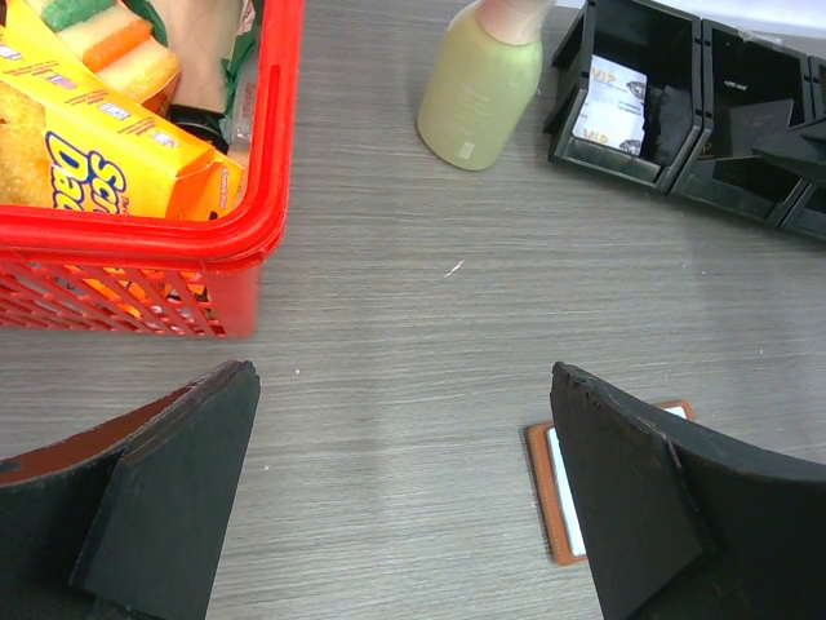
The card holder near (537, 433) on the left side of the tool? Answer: no
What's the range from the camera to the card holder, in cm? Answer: About 40.4cm.
